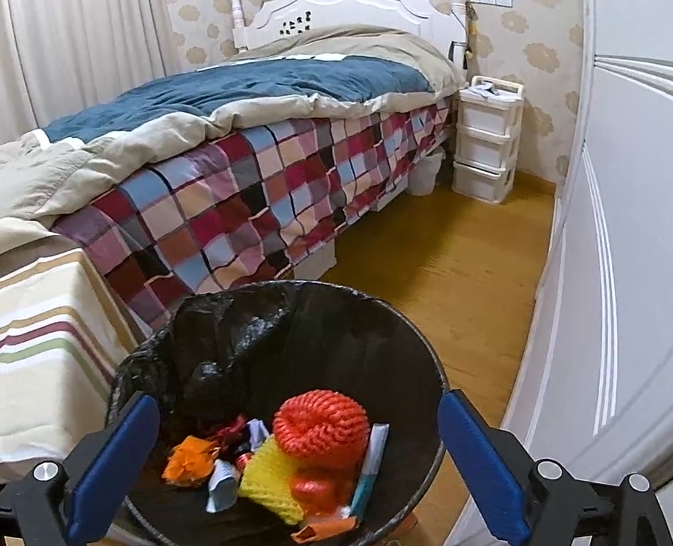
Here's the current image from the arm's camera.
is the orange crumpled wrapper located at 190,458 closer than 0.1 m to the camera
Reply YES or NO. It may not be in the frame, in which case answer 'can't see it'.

NO

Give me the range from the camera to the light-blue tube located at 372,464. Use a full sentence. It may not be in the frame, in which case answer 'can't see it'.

The light-blue tube located at 372,464 appears at a camera distance of 0.274 m.

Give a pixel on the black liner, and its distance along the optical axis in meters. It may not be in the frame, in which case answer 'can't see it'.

416,347, 0.291 m

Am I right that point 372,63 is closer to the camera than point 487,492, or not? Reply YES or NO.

NO

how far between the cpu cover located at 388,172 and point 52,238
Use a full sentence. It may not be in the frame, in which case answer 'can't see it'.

can't see it

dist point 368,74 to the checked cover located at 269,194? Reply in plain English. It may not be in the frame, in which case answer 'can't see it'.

Straight-line distance, point 368,74 to the checked cover located at 269,194: 0.565 m.

